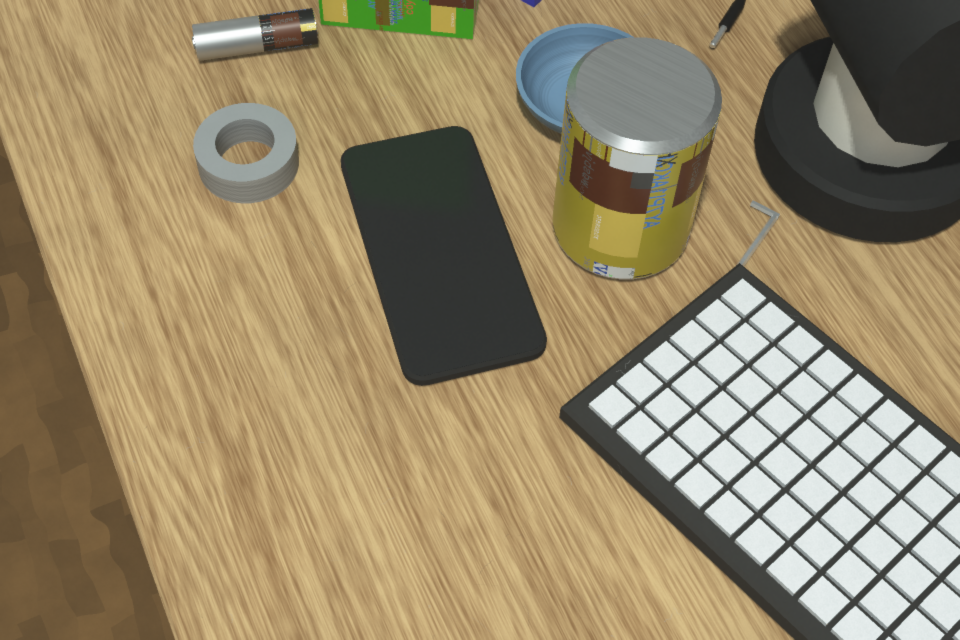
**How much farther into the scene does the battery at [254, 34] lie than the surface at [726, 548]?**
0.163 m.

**what depth is the hex key at [762, 233] at**
0.749 m.

**what depth is the phone at [441, 256] at**
0.730 m.

**which is nearer, the surface at [126, 589] or the surface at [877, 437]**
The surface at [877, 437].

**How far back from the lens is the surface at [578, 70]?**
0.667 m.

**In this picture, how far from the camera is the surface at [755, 457]?**
0.661 m.

**From the camera, how far is the surface at [847, 96]?**
0.715 m.

**What is the direct line distance between the hex key at [762, 233] and the phone at [441, 256]?**
0.173 m.

